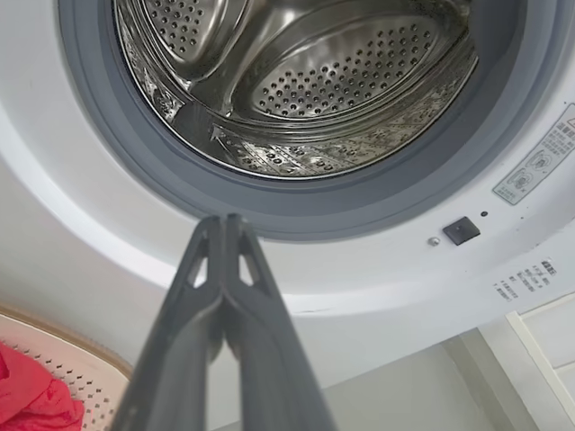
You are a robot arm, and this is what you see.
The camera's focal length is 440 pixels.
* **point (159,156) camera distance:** 15 inches
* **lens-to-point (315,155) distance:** 28 inches
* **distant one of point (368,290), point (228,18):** point (228,18)
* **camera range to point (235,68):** 28 inches
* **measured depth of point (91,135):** 14 inches
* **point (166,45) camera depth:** 27 inches
